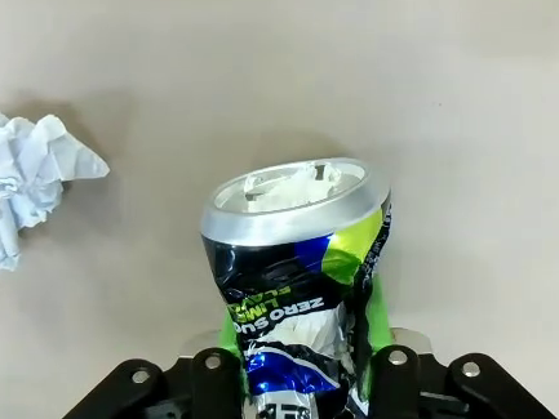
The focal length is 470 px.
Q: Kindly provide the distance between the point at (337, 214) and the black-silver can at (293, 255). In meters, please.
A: around 0.014 m
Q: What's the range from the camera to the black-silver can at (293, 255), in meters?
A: around 0.105 m
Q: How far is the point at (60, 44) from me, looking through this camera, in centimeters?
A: around 13.0 cm
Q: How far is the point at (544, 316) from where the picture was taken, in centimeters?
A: around 16.8 cm
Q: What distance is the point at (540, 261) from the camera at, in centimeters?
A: around 15.9 cm
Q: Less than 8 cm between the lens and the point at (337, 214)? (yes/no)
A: no
